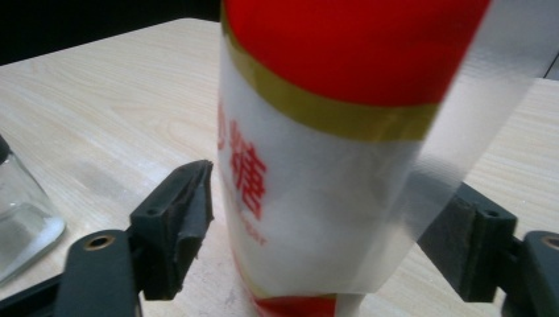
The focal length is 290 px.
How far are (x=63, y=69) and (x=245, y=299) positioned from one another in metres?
0.46

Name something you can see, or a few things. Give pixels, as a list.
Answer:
- jar [23,211]
- pouch [330,164]

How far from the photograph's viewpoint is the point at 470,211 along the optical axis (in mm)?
71

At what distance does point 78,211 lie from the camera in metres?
0.21

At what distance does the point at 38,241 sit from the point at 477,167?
321 millimetres

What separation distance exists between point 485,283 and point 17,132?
0.40 m

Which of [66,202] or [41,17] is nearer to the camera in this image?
[66,202]

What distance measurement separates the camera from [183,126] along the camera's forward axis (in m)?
0.29

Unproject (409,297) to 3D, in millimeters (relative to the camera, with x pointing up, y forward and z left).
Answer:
(-75, 152, -70)

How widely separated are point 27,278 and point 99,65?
36.3cm

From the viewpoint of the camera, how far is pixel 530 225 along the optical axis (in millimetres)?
184

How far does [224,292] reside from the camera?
15.9 cm

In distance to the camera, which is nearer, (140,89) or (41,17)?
(140,89)

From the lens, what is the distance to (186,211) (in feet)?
0.26

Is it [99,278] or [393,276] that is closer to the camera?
[99,278]

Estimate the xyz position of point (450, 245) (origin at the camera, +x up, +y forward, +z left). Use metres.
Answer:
(-0.024, 0.078, -0.047)

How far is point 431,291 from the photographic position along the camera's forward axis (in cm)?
15.4

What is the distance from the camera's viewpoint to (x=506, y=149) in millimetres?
243
